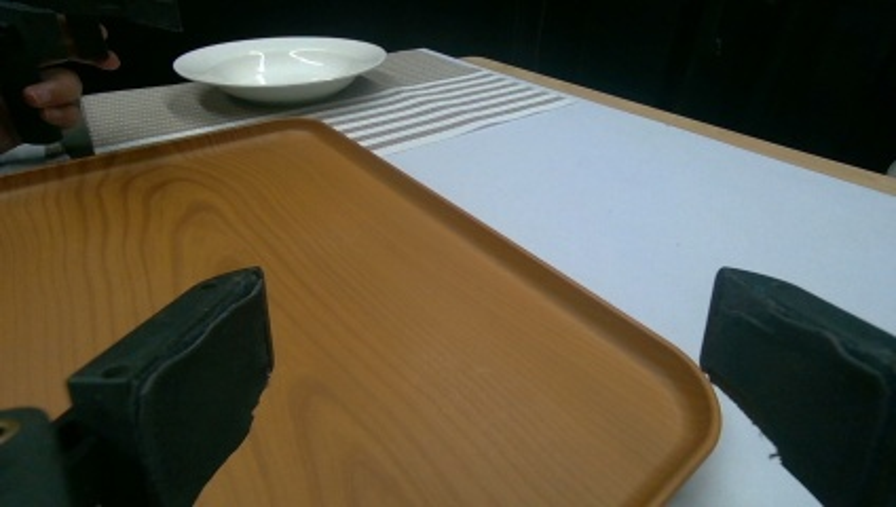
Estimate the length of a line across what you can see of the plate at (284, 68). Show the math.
True size: about 18.5 cm
Opposite edges: (176, 70), (366, 70)
Size in the image = 366 - 176 = 190 px
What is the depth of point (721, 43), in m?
1.071
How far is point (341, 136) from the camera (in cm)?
36.1
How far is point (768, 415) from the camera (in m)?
0.071
